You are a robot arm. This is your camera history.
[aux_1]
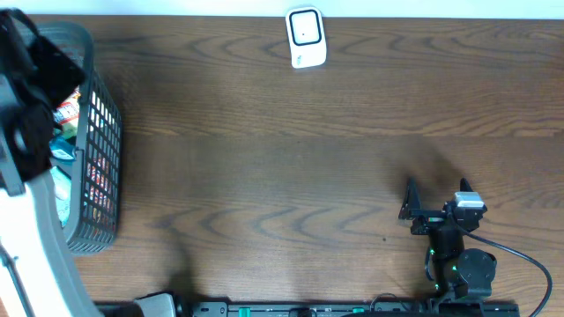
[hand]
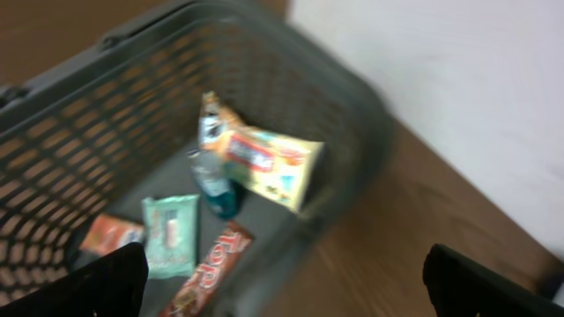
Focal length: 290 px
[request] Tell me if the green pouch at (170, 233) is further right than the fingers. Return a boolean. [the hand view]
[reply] False
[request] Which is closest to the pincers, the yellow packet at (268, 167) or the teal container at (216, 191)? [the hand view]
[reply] The teal container
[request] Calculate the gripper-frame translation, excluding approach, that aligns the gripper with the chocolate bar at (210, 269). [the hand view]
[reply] Left: 11.0 cm / down: 26.5 cm
